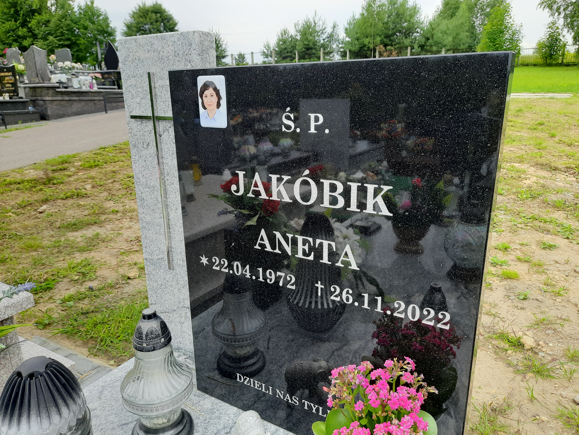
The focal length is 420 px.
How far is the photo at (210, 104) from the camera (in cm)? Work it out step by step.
Endpoints: (211, 75), (213, 127)
Real size ≈ 10.8 cm
Size in pixels = √((213 − 211)² + (127 − 75)²) = 52 px
Distance from the camera = focal length × real size / size in pixels = 420 × 10.8 / 52 = 87.2 cm
